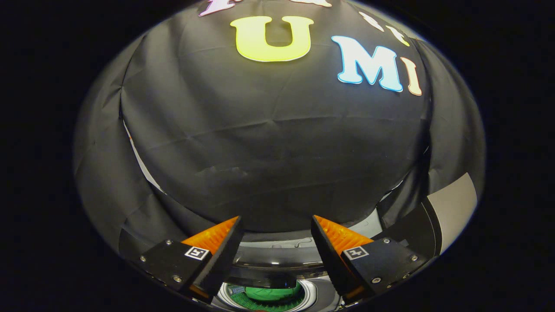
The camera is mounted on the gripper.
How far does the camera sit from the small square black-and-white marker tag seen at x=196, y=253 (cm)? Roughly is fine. 6
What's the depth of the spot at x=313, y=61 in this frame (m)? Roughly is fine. 0.39
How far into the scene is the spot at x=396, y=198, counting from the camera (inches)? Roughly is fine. 31
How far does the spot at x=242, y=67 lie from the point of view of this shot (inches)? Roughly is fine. 14
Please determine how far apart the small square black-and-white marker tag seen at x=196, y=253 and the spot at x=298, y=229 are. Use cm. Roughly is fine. 94
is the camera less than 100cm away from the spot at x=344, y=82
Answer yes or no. Yes
